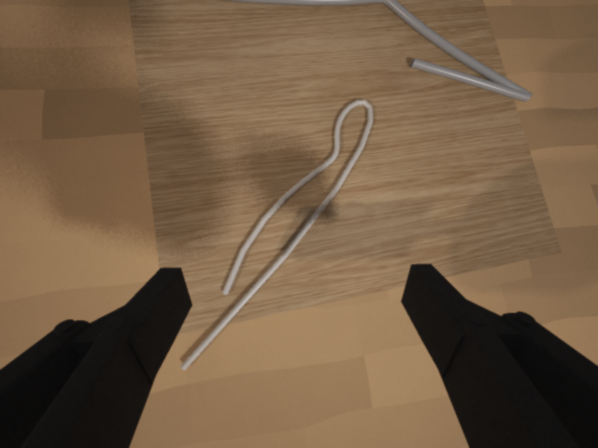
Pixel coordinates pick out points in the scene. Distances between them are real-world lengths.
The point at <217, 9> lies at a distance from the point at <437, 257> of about 241 mm.
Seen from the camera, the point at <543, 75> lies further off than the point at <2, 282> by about 58 mm.
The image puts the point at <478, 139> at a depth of 179 mm.
